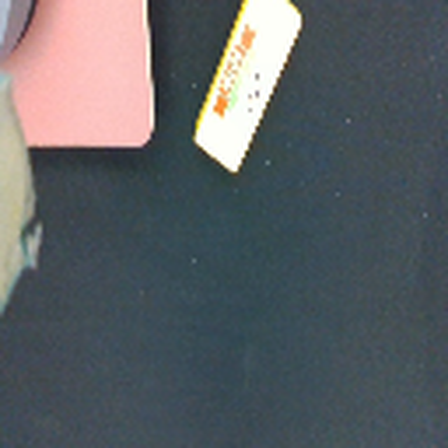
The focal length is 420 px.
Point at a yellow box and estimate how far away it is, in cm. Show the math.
Location: (246, 85)
Endpoints: (219, 70), (271, 90)
Apparent span = √((271 − 219)² + (90 − 70)²) = 56 px
Actual span ≈ 3.4 cm
Distance = focal length × actual span ÷ apparent span = 420 × 3.4 ÷ 56 = 25.5 cm
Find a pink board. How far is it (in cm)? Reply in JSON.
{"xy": [78, 78], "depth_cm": 24.5}
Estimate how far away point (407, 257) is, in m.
0.329
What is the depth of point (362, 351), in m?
0.353
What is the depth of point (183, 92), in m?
0.283
